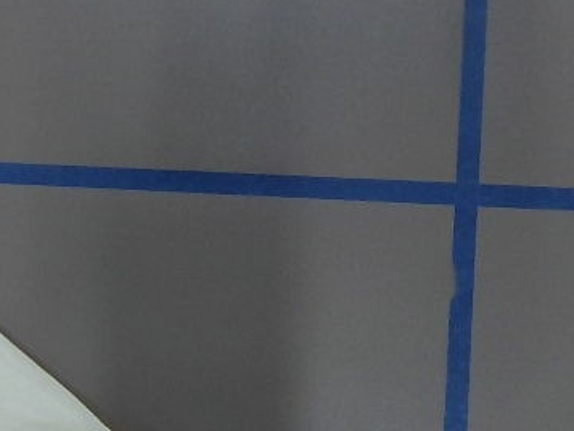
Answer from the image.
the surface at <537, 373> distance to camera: 0.326 meters.
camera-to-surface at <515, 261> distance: 0.327 meters.
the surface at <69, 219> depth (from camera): 0.339 meters.
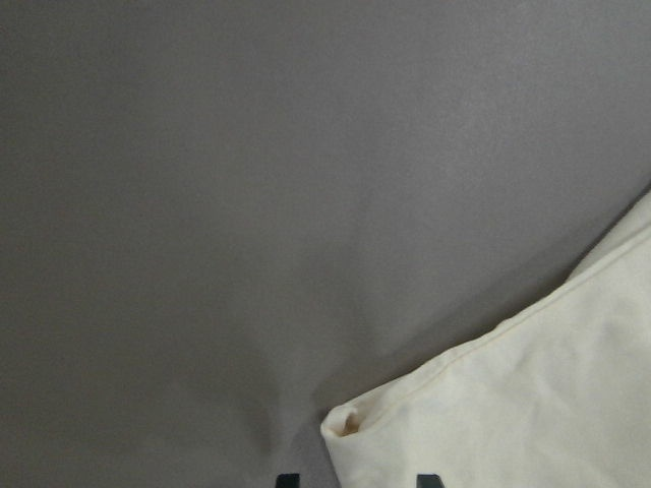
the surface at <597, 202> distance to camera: 0.212 meters.
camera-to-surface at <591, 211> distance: 0.211 meters.
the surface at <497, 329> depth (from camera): 0.193 meters.
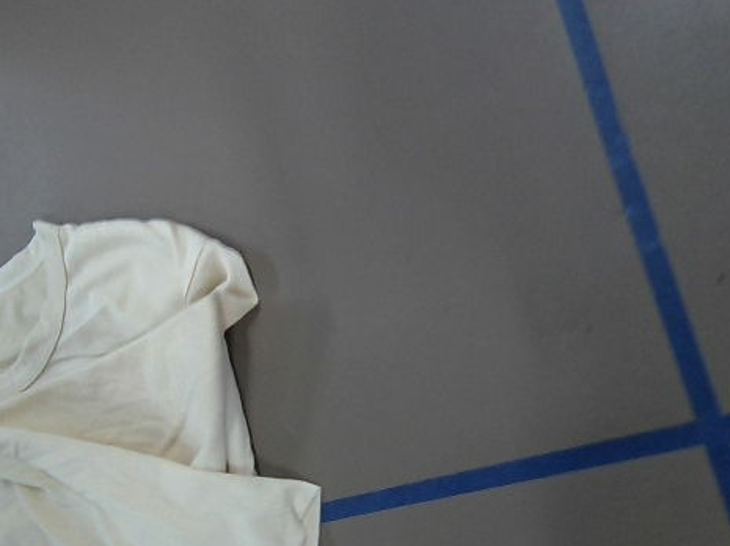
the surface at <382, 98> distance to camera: 0.351 meters.
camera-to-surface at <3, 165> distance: 0.461 meters.
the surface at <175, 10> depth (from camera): 0.406 meters.
